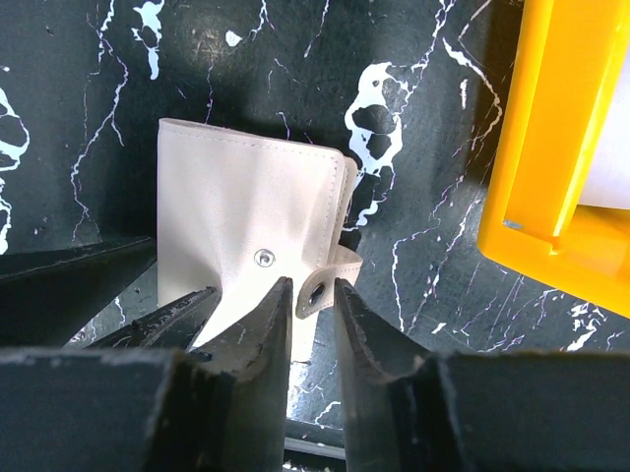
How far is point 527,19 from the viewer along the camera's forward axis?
4.52 inches

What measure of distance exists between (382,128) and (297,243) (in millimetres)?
58

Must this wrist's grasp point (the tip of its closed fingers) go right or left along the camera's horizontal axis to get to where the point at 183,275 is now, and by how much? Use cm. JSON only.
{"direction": "left", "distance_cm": 5.9}

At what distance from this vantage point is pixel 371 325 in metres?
0.096

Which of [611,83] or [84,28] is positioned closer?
[611,83]

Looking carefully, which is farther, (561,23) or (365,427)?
(561,23)

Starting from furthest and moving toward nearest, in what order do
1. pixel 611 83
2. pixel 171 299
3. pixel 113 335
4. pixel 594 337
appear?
pixel 594 337 > pixel 171 299 > pixel 113 335 > pixel 611 83

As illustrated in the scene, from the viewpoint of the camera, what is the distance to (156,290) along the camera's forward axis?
0.642 feet

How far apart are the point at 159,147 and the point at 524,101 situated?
0.429 ft

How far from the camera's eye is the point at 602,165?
14.4 cm

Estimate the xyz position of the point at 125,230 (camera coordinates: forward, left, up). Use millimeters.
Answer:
(181, 91, 5)

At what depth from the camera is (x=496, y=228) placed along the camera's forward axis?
0.452ft

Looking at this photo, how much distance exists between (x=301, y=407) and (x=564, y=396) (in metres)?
0.218

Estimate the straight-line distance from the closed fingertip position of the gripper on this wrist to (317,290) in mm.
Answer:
8

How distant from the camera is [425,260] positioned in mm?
183

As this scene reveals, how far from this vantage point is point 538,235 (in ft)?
0.423

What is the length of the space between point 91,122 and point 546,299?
224mm

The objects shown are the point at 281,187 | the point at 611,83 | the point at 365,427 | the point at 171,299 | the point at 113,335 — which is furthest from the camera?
the point at 171,299

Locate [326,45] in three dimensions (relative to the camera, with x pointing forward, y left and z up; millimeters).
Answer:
(144, -3, 73)

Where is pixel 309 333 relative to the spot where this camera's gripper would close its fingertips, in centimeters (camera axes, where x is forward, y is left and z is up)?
(3.5, 0.3, -2.5)

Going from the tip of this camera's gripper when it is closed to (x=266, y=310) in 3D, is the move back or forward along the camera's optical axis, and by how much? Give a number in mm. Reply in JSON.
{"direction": "back", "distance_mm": 40}

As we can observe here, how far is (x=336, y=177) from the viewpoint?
0.148 m

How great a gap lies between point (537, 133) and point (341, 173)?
0.220 ft

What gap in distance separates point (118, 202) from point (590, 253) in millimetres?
189

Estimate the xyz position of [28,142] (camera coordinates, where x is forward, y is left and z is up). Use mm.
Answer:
(164, 125, 42)

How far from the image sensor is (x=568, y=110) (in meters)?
0.113

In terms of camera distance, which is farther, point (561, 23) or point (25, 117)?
point (25, 117)
